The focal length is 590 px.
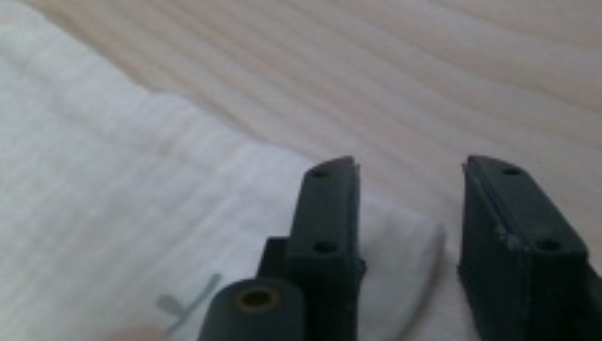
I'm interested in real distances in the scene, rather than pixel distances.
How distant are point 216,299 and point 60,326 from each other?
0.220 feet

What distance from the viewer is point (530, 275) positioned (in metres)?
0.067

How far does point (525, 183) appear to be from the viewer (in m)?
0.082

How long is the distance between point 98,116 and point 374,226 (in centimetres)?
7.8

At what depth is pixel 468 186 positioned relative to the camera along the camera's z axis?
8.8 centimetres

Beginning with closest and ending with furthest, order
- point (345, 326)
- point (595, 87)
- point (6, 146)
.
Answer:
point (345, 326) < point (595, 87) < point (6, 146)

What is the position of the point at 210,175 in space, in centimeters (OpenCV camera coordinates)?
(-2.0, 0.1, 13.2)

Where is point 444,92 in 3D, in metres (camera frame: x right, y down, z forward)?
(0.032, -0.017, 0.128)

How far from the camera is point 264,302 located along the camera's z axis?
2.81 inches

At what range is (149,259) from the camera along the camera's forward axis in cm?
12.6

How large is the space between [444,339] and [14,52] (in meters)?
0.139

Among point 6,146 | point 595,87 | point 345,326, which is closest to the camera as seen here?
point 345,326

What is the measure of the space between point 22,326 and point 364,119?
83 millimetres

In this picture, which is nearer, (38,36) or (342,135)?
(342,135)

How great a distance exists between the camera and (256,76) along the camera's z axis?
14.4 centimetres

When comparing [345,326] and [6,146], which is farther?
[6,146]

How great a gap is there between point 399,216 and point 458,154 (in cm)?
1.9

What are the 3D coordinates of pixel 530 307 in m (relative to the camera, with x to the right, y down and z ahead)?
(0.028, 0.017, 0.068)

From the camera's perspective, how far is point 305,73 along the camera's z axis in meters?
0.141

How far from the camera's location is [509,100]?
0.404 feet

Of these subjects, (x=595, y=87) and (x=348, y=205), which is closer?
(x=348, y=205)

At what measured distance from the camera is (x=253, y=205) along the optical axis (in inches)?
4.96

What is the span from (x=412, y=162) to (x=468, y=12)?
4.3cm
